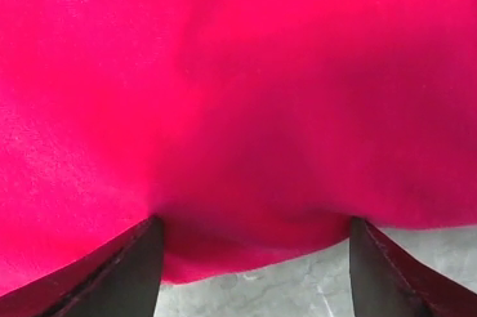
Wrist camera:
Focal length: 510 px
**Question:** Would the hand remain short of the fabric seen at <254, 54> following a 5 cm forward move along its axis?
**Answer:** no

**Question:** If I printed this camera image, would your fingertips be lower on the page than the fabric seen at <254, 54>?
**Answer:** yes

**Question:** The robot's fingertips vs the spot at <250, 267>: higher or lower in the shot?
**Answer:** higher

